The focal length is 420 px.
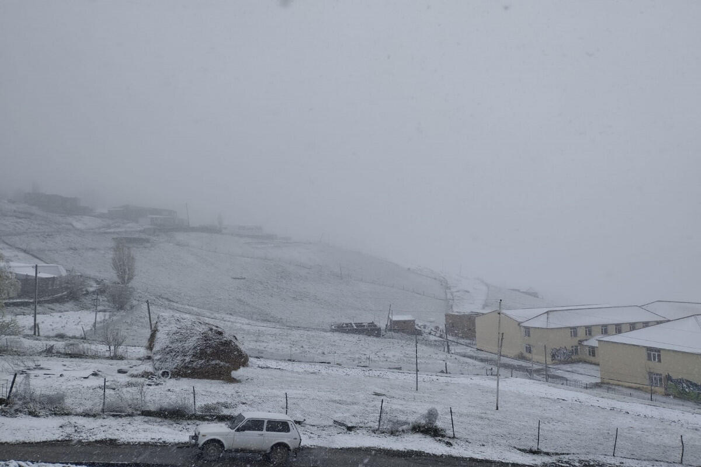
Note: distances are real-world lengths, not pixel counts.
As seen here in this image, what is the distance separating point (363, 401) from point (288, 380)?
19.3ft

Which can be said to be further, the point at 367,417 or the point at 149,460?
the point at 367,417

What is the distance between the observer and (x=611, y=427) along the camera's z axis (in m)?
23.6

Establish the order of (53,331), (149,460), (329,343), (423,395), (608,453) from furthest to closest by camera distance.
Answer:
(329,343) → (53,331) → (423,395) → (608,453) → (149,460)

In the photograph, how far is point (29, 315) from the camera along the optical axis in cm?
4072

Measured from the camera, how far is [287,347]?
42688 mm

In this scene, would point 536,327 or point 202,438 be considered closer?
point 202,438

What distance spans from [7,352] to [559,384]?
4185 centimetres

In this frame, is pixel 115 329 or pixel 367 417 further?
pixel 115 329

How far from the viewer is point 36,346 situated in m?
29.4

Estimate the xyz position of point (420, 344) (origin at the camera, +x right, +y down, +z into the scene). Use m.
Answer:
(9.03, 14.40, 54.28)

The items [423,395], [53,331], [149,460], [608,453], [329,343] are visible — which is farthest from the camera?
[329,343]

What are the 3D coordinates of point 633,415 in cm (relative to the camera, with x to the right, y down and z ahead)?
(1803, 1163, 2672)

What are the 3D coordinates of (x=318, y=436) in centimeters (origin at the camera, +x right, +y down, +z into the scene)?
(-129, 807, 1667)

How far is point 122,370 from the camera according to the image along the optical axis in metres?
24.4

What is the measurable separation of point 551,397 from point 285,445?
931 inches

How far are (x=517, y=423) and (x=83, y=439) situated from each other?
65.0 feet

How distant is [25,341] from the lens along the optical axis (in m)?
30.5

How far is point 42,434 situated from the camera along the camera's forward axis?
1412 centimetres

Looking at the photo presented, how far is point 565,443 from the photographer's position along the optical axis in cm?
1945

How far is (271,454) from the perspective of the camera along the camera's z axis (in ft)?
46.0

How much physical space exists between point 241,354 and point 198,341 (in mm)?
2816

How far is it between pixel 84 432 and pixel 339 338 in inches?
1514
